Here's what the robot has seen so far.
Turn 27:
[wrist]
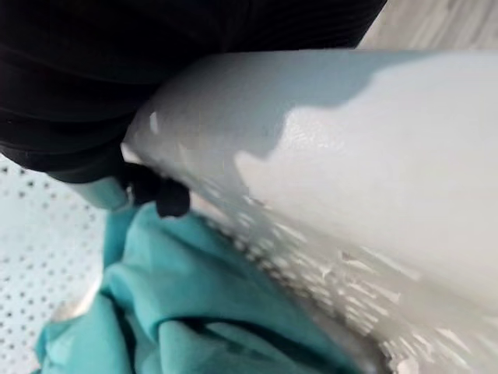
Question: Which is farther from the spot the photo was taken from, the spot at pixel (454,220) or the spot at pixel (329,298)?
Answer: the spot at pixel (329,298)

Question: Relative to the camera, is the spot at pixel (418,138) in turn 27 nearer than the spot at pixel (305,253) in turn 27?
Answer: yes

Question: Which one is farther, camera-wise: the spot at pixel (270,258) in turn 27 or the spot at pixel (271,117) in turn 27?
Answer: the spot at pixel (270,258) in turn 27

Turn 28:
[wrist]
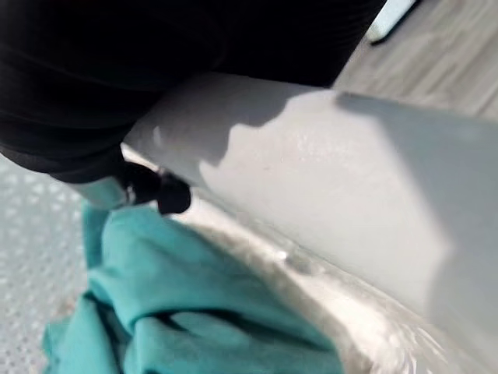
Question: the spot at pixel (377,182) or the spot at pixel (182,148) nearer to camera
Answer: the spot at pixel (377,182)

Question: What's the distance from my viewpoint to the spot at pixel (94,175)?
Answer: roughly 7.6 centimetres

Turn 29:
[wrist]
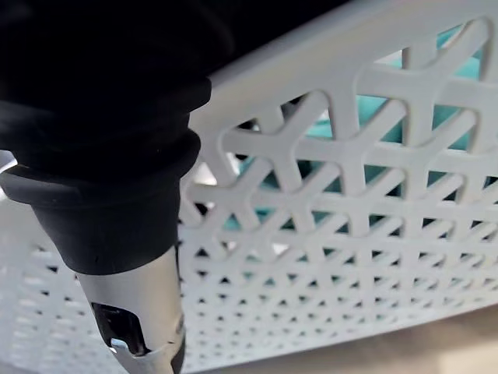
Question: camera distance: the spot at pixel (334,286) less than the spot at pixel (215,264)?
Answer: no

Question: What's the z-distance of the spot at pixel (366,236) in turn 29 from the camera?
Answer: roughly 14.3 centimetres

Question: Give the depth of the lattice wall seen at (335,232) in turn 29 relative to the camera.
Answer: roughly 13.7 centimetres

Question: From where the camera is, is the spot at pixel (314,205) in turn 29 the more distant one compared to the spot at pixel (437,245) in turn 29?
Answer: no

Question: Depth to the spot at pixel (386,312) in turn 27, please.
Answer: roughly 7.2 centimetres

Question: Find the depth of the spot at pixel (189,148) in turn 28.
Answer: roughly 6.2 centimetres

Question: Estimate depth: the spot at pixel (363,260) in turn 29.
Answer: roughly 14.9 centimetres

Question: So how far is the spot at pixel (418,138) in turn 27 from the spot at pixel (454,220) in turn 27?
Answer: roughly 1.3 centimetres

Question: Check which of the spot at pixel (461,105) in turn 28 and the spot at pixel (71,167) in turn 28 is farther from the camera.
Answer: the spot at pixel (461,105) in turn 28

